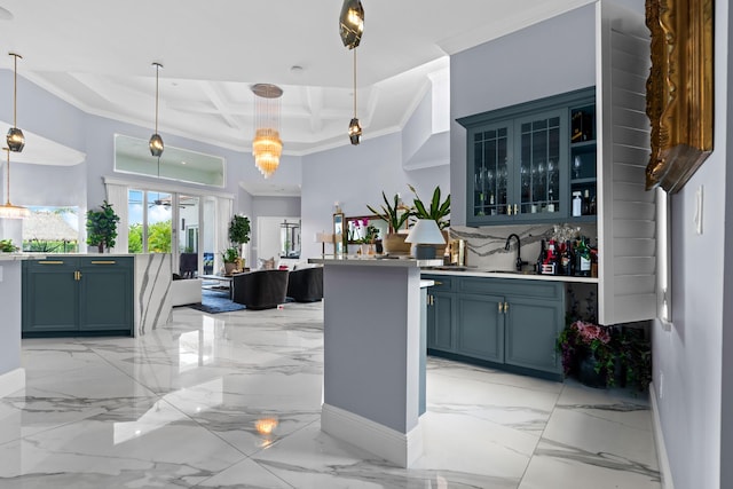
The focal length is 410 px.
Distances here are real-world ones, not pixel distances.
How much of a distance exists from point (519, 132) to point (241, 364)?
137 inches

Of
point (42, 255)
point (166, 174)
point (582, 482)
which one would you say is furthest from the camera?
point (166, 174)

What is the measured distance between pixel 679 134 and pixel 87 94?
8594mm

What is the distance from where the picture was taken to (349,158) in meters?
9.91

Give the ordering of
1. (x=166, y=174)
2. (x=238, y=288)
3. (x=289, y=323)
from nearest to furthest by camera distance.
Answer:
(x=289, y=323), (x=238, y=288), (x=166, y=174)

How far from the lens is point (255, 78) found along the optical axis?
17.0 ft

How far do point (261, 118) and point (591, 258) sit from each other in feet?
25.2

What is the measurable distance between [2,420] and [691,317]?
12.5 feet

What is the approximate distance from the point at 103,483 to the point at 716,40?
9.26ft

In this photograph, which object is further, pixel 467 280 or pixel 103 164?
pixel 103 164

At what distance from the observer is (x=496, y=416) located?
9.27 ft

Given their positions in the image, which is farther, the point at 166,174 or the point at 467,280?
the point at 166,174

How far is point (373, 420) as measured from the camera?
2.32 m

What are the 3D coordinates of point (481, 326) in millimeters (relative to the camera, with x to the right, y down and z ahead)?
(1080, 774, 3875)

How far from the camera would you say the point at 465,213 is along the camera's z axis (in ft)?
14.6

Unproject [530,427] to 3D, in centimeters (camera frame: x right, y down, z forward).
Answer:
(106, 118, 266)

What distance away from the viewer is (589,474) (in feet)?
6.96

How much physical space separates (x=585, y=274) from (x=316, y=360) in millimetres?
2643

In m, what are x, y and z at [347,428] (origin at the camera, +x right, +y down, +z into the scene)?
(-0.11, 1.09, 2.43)

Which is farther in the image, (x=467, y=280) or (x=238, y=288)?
(x=238, y=288)

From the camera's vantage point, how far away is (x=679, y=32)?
0.96 meters

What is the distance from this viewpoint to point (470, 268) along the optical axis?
4.40 meters

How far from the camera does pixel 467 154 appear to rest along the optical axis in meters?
4.25
